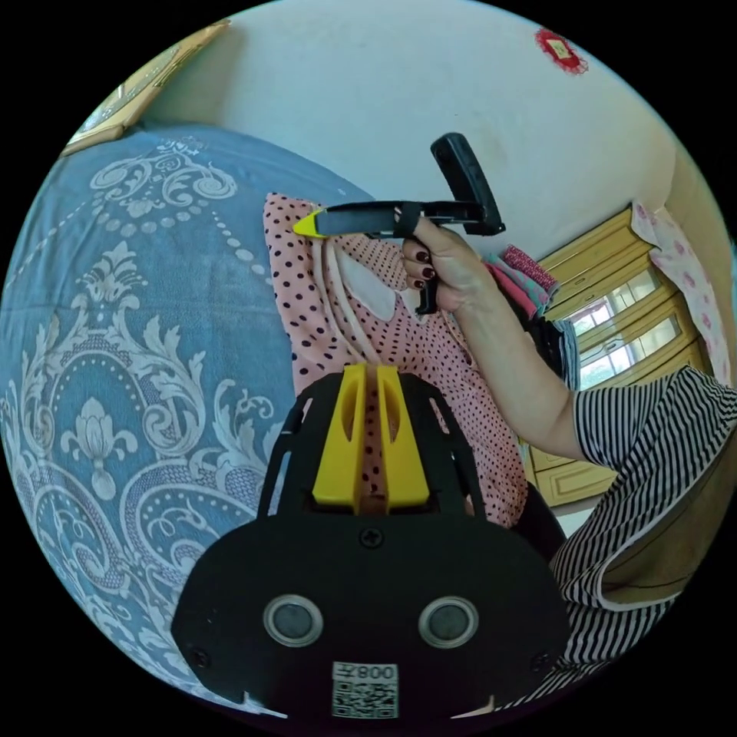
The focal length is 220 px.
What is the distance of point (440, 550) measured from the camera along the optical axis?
0.043m

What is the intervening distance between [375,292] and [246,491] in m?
0.348

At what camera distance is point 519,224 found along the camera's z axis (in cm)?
100.2

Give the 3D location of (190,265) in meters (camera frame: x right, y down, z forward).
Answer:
(-0.195, -0.117, 0.164)

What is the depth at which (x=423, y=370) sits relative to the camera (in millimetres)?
371

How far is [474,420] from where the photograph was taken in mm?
461

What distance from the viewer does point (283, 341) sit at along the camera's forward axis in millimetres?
218

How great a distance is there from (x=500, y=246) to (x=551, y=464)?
198.6 centimetres

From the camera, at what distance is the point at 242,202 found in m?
0.239

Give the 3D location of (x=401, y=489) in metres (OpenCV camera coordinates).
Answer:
(0.010, 0.037, 0.064)

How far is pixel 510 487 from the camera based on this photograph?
0.450m

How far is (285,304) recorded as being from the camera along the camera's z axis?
0.718 ft

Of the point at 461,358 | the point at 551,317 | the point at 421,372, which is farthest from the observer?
the point at 551,317

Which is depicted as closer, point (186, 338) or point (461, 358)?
point (186, 338)

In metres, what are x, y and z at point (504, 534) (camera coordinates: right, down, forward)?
(0.038, 0.045, 0.044)

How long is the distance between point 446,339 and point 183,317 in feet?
1.755

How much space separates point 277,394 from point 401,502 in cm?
16.6

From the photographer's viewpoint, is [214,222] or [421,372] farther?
[421,372]

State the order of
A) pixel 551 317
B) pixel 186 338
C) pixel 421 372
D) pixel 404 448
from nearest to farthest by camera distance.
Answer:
pixel 404 448 → pixel 186 338 → pixel 421 372 → pixel 551 317

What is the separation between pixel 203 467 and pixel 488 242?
1.661m

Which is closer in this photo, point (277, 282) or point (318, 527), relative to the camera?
point (318, 527)

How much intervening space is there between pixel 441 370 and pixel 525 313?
3.598 ft

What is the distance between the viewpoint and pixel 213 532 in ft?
0.348
